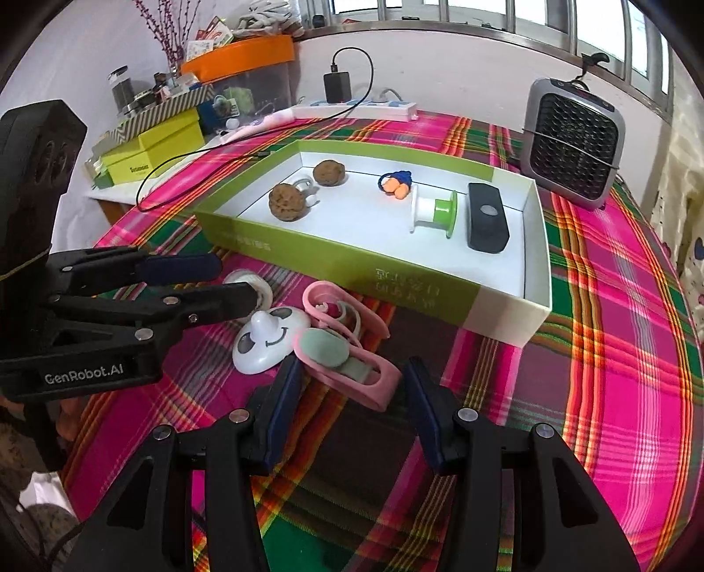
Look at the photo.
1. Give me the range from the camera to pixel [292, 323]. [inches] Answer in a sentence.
Relative to the camera, pixel [292, 323] sits at a depth of 4.9 in.
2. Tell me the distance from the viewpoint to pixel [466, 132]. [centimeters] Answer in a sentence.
The estimated depth of pixel [466, 132] from the camera is 35.3 cm.
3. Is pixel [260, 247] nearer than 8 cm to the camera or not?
No.
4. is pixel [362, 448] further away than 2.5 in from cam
Yes.
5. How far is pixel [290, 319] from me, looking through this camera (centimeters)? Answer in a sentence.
Pixel [290, 319] is at a depth of 12.7 cm.
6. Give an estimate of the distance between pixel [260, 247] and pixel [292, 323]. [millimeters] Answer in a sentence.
Between pixel [260, 247] and pixel [292, 323], the distance is 70 mm.
